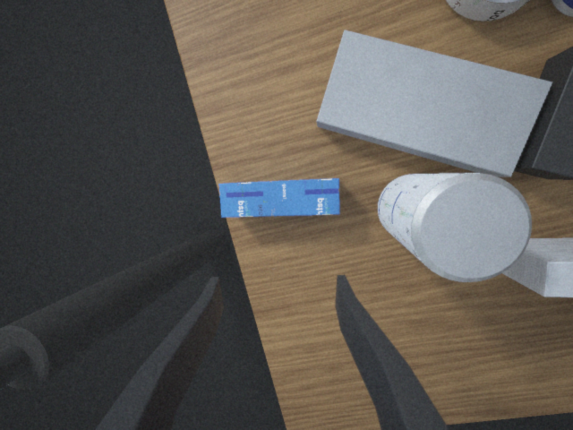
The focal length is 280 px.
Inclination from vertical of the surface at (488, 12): 0 degrees
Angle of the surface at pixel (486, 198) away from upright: 90 degrees
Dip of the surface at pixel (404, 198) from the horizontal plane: 90 degrees
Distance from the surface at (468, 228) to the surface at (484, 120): 5.1 inches
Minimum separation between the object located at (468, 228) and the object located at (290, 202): 1.5 inches
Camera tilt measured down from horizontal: 79 degrees
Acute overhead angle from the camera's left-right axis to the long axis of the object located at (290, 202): 3 degrees
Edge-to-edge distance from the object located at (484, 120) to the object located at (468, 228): 0.7 inches
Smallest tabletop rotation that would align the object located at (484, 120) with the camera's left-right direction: 17 degrees
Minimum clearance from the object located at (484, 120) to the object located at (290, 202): 1.7 inches
